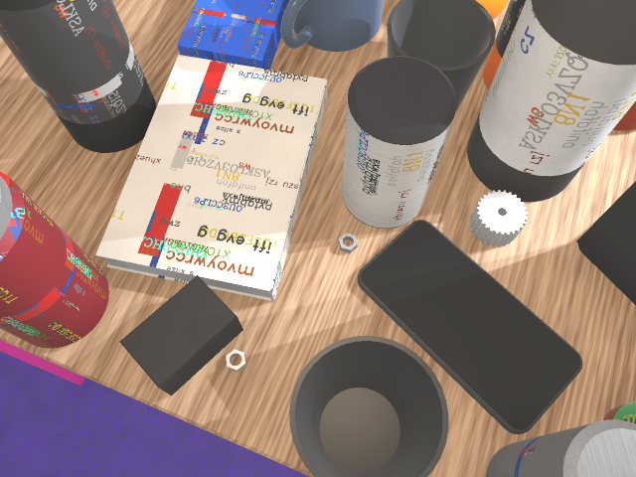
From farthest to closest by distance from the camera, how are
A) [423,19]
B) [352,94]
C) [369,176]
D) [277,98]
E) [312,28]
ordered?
1. [312,28]
2. [277,98]
3. [423,19]
4. [369,176]
5. [352,94]

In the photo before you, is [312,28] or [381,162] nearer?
[381,162]

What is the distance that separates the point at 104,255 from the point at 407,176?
0.722 feet

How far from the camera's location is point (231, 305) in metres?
0.405

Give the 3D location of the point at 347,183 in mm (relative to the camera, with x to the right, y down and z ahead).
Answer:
(21, -40, 402)

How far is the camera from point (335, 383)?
0.355 m

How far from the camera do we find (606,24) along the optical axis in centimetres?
27.8

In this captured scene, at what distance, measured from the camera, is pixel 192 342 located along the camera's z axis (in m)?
0.360

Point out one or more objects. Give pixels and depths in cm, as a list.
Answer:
- nut (351, 238): 42.3 cm
- box (182, 336): 36.1 cm
- can (395, 138): 32.1 cm
- cup (369, 411): 37.0 cm

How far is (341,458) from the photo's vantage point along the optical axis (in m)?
0.358

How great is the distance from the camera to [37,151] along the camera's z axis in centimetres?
46.2

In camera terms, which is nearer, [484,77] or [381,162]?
[381,162]

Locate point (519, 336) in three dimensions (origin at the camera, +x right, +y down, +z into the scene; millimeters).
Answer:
(140, 68, 386)

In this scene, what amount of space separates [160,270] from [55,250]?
0.092m

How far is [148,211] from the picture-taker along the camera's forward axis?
41.1 cm

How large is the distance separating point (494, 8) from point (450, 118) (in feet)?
0.677

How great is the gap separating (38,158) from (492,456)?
0.415 meters

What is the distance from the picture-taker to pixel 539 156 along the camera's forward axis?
38.3 cm
